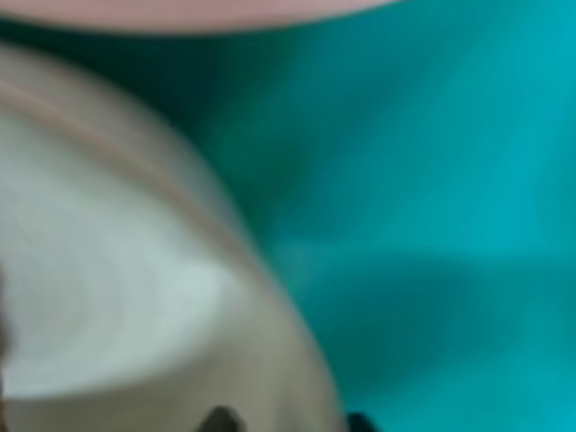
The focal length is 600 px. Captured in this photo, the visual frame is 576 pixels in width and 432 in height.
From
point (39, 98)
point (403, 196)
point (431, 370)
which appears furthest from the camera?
point (431, 370)

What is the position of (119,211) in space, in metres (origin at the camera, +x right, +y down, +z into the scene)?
(-0.028, -0.001, 0.100)

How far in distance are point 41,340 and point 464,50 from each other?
9.2cm

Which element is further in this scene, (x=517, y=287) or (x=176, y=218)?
(x=517, y=287)

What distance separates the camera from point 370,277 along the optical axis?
4.79 inches

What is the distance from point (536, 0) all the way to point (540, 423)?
0.335 ft

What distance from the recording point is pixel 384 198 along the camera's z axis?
0.11m

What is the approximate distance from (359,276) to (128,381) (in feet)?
0.17

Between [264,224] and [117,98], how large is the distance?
1.38 inches

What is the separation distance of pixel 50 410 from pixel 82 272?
0.04 metres

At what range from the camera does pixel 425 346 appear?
13.2 centimetres

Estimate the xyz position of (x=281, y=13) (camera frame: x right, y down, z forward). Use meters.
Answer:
(-0.001, -0.026, 0.077)

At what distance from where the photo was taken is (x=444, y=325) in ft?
0.42

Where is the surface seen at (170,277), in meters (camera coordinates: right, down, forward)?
(-0.021, 0.011, 0.107)

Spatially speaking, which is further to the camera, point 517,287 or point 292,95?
point 517,287

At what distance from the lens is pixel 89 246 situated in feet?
0.34

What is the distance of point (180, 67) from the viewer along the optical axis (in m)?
0.10

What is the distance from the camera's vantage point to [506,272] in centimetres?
12.3

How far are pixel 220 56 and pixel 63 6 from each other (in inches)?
1.14

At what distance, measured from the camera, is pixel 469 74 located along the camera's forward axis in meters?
0.10

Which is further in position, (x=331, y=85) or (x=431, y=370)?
(x=431, y=370)

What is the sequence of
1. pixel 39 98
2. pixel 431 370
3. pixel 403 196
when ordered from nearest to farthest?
pixel 39 98 < pixel 403 196 < pixel 431 370

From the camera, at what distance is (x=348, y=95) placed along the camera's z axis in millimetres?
103
